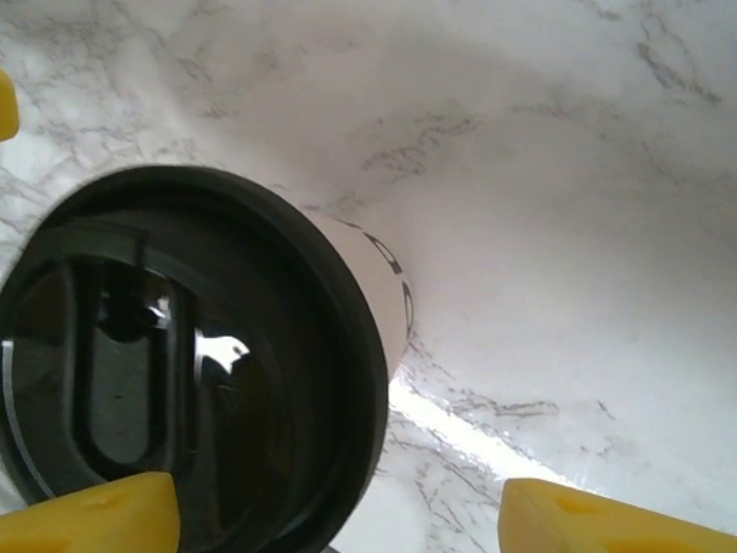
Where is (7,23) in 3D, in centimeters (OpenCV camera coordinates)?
(-16.2, -11.4, 24.4)

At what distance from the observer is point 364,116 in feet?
0.676

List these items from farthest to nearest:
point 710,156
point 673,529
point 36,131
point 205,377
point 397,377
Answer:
point 36,131
point 397,377
point 710,156
point 205,377
point 673,529

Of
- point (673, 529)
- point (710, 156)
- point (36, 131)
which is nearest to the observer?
point (673, 529)

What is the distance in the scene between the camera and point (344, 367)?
100 millimetres

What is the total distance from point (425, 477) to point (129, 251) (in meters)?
0.160

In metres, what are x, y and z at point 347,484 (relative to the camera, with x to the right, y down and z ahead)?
(-0.004, 0.039, 0.104)

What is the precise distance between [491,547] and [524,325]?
8.5 cm

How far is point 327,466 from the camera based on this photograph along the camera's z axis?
0.102m

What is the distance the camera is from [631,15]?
18.0 cm

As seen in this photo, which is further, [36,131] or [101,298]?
[36,131]

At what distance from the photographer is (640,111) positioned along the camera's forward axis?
0.183m

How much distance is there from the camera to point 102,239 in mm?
90

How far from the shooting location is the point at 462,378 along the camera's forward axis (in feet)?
0.678

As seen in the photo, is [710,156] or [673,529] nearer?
[673,529]

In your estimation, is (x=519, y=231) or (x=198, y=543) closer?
(x=198, y=543)

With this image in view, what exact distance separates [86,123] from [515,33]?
0.585ft

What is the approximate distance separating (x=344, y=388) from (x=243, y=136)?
0.484 feet

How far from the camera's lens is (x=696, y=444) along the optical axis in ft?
0.619

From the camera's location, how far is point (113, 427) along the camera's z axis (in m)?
0.100

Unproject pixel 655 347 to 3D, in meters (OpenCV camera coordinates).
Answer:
(0.094, 0.023, 0.189)

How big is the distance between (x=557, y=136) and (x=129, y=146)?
0.169 m

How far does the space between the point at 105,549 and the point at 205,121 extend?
0.615 ft
